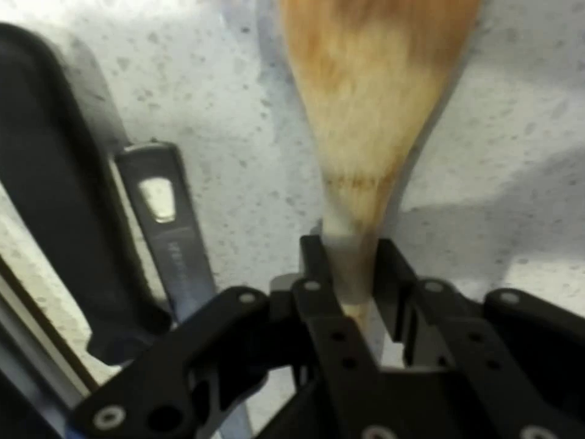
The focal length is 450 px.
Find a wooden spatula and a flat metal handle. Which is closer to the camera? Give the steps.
Wooden spatula: at (370, 116), depth ≈ 13.0 cm
Flat metal handle: at (172, 244), depth ≈ 17.0 cm
Depths: 13.0 < 17.0
Closer to the camera: wooden spatula
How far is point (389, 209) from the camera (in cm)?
17.0
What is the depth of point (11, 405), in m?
0.17
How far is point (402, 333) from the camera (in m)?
0.14
